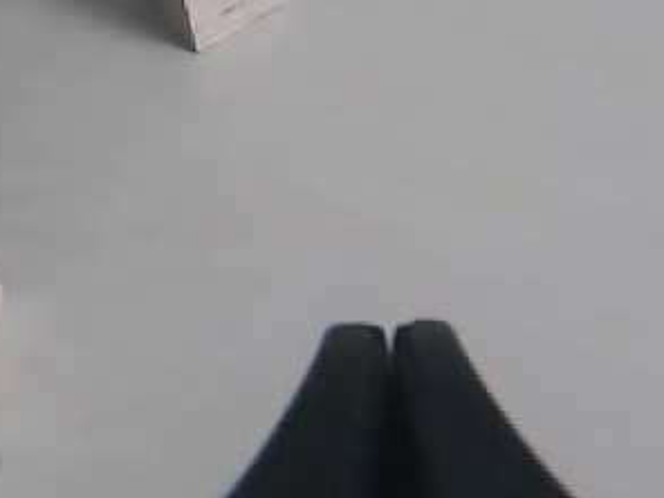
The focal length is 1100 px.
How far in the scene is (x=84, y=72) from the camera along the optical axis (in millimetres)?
461

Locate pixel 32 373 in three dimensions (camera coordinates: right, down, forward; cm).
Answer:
(-10.5, 4.3, 40.6)

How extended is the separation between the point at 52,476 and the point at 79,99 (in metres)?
0.15

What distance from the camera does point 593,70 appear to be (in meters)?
0.45

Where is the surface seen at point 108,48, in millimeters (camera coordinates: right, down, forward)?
(-95, -85, 467)

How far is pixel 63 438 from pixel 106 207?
88mm

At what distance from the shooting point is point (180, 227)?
1.403 ft

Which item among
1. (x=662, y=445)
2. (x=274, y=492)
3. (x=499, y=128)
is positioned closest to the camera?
(x=274, y=492)

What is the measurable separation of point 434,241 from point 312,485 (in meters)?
0.34

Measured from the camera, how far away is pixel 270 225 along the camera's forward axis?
427 millimetres

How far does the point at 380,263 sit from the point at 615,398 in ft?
0.32

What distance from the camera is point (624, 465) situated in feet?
1.25

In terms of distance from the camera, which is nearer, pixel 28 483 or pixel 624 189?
pixel 28 483

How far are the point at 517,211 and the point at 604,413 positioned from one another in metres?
0.08

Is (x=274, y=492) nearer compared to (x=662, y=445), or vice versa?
(x=274, y=492)

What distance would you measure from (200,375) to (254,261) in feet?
0.15

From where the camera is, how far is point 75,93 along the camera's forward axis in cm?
45.7

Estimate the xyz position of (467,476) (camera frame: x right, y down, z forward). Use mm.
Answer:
(10, 17, 88)

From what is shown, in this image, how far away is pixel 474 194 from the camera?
0.43 meters

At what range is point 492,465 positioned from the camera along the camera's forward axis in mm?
89

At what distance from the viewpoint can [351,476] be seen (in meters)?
0.09

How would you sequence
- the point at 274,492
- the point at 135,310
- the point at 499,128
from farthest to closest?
1. the point at 499,128
2. the point at 135,310
3. the point at 274,492

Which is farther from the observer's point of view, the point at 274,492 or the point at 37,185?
the point at 37,185
